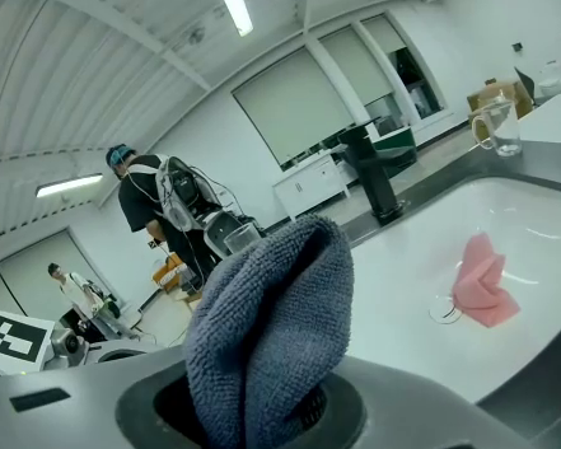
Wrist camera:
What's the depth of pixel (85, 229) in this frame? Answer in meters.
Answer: 2.95 m
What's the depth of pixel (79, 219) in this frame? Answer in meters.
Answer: 2.87 m
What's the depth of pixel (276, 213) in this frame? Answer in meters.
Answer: 3.62 m
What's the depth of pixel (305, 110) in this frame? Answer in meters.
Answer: 3.18 m
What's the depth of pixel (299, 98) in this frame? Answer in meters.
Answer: 3.12 m
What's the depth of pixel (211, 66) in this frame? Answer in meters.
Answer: 2.48 m
